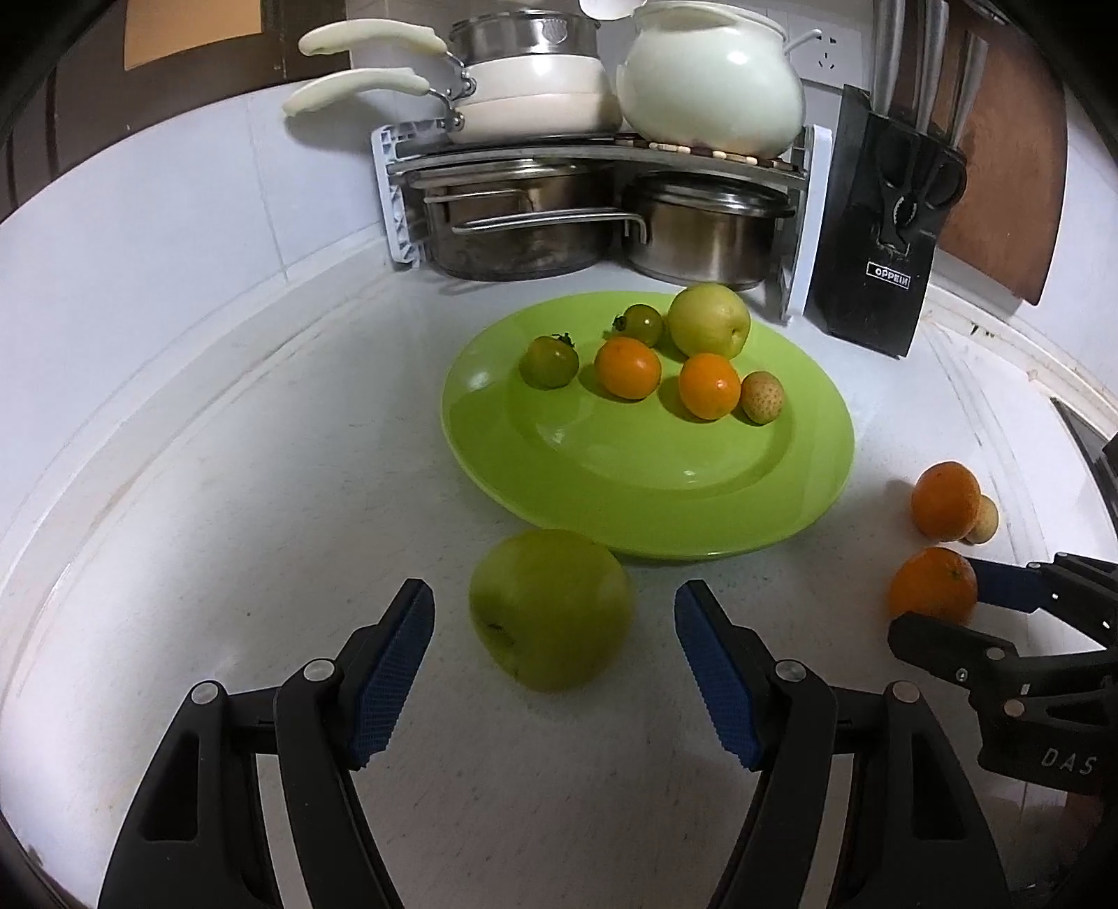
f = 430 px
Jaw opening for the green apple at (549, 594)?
approximately 5 cm
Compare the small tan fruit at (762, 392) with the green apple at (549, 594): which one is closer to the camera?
the green apple
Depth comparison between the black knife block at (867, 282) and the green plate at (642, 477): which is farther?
the black knife block
